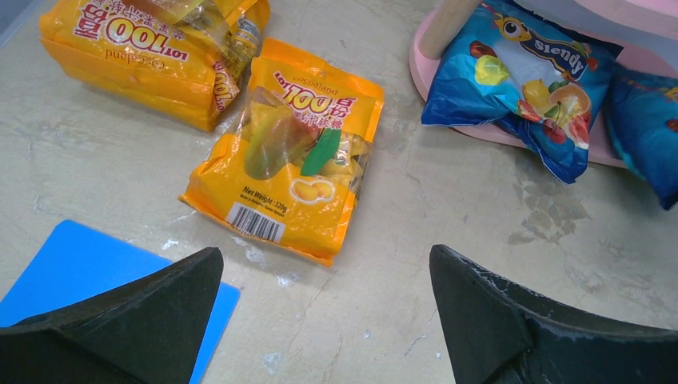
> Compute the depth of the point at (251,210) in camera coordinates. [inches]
10.4 in
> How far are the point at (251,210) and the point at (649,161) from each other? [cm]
39.8 cm
